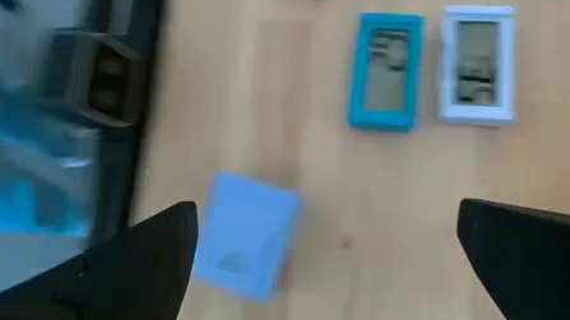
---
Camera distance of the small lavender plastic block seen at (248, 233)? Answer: About 20.7cm
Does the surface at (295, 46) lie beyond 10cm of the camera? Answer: Yes
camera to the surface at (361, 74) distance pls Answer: About 22.2cm
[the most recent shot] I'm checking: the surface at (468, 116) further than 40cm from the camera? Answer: No
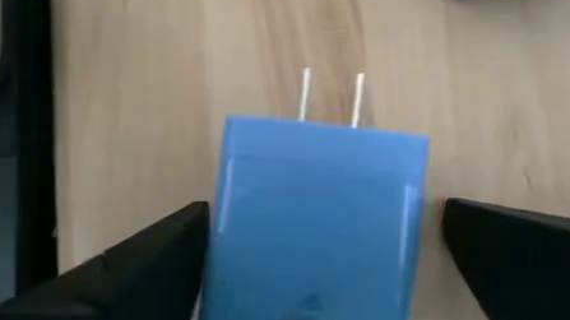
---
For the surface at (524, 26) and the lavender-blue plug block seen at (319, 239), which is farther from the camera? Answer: The surface at (524, 26)
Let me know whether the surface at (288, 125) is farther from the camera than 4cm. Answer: Yes
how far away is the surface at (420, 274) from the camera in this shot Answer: About 10.7cm
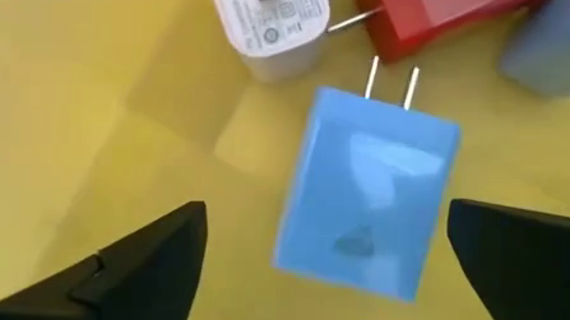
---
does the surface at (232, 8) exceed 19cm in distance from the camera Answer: No
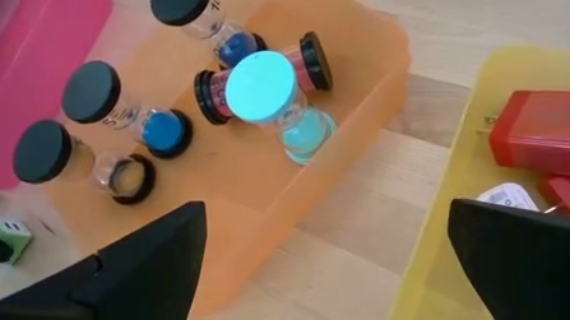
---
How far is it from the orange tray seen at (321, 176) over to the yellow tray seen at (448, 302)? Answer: About 11.2cm
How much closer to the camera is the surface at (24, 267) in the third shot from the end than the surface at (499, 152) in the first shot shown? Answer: 10.0cm
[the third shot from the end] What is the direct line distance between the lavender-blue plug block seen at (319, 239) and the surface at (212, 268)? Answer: About 2.3cm
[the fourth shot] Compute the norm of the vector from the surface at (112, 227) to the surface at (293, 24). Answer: About 23.8cm
